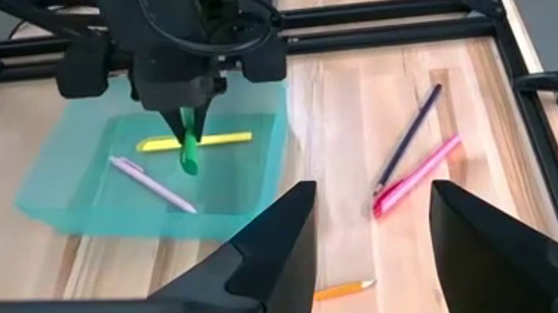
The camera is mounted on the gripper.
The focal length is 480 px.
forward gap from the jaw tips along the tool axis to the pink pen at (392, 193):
35.5 cm.
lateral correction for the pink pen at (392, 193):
Right.
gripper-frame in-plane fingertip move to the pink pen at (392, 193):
Right: 5.2 cm, down: 20.0 cm.
